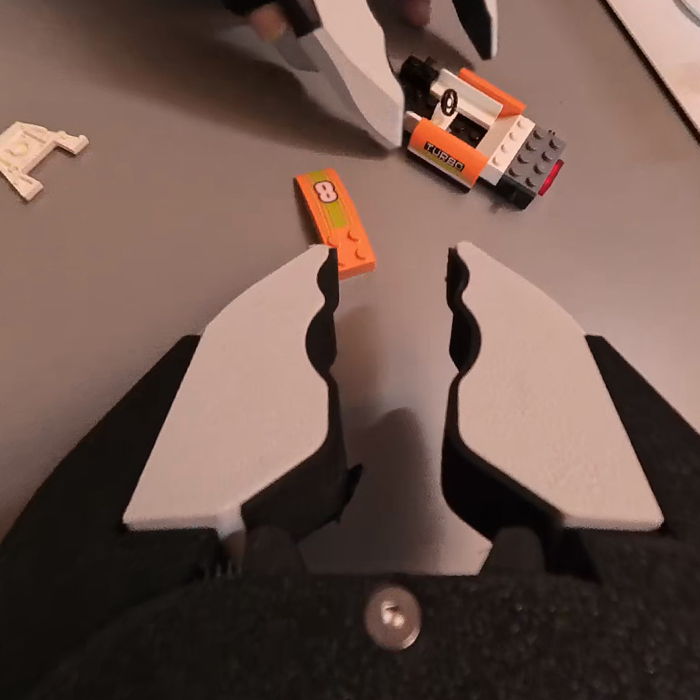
Operator: How far does the camera sit from the spot at pixel column 268, row 447?
1. 1.0 cm
2. 7.6 cm
3. 1.9 cm
4. 3.8 cm
Robot: 2.
Operator: Let me know the depth of the spot at pixel column 681, row 48.
1. 21.9 cm
2. 10.9 cm
3. 15.5 cm
Robot: 1.
Operator: Order the spot at pixel column 234, row 68 and the spot at pixel column 44, row 324 by distance to the camera: which is closest?
1. the spot at pixel column 234, row 68
2. the spot at pixel column 44, row 324
Robot: 2.
Operator: distance from camera to the spot at pixel column 439, row 404?
1. 17.3 cm
2. 28.8 cm
Robot: 1.
Operator: camera to the spot at pixel column 85, row 98 distance pls
1. 10.4 cm
2. 35.4 cm
3. 5.6 cm
4. 19.2 cm
Robot: 4.
Operator: what is distance between the spot at pixel column 681, row 48 and the spot at pixel column 234, row 68
1. 47.4 cm
2. 23.2 cm
3. 11.4 cm
4. 96.6 cm
Robot: 2.
